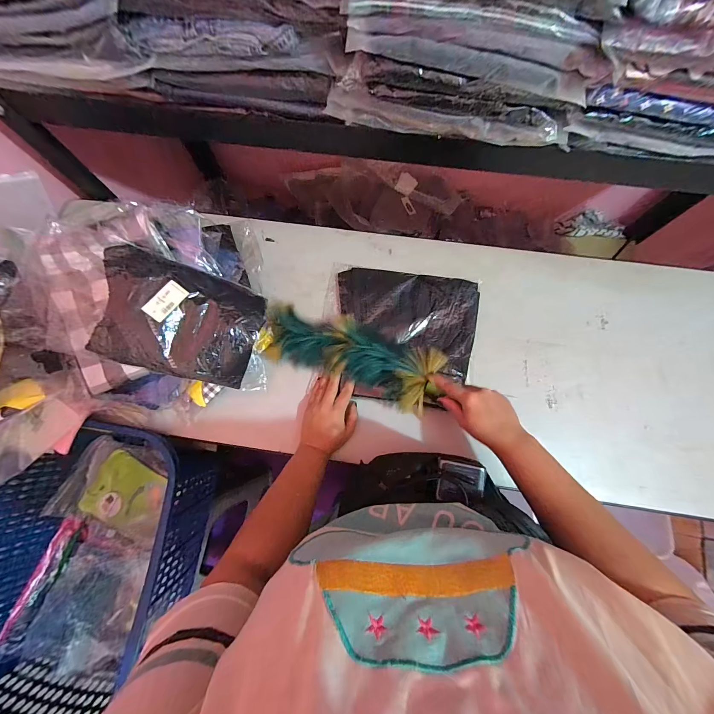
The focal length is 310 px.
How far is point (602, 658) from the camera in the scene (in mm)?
164

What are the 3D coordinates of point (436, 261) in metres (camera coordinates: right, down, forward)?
(0.165, -0.197, 0.644)

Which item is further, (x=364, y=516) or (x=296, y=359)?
(x=296, y=359)

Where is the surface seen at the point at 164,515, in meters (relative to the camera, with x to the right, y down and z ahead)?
(-0.317, 0.262, 0.514)

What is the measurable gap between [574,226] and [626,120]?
78.4 centimetres

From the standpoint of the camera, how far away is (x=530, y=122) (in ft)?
1.28

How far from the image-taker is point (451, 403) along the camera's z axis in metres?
0.48

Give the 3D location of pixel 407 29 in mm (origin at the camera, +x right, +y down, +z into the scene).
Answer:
(51, -336, 319)

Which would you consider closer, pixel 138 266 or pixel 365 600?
pixel 365 600

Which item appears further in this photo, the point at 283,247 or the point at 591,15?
the point at 283,247

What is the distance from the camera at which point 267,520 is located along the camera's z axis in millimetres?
377

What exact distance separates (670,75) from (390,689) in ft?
1.90

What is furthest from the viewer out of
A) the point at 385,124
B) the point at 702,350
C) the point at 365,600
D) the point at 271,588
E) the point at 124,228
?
the point at 702,350

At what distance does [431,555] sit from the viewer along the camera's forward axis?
0.23m

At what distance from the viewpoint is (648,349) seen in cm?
56.4

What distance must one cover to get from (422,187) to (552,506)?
923 millimetres

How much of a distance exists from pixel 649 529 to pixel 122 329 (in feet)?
4.09

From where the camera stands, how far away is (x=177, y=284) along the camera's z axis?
46.9cm

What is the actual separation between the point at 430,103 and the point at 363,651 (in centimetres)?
53.5

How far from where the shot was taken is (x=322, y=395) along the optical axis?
538 mm

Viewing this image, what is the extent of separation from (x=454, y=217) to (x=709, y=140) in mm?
651

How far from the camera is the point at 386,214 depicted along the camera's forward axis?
3.293ft

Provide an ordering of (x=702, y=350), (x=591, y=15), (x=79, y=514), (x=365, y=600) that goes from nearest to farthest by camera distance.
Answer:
(x=365, y=600) → (x=591, y=15) → (x=702, y=350) → (x=79, y=514)
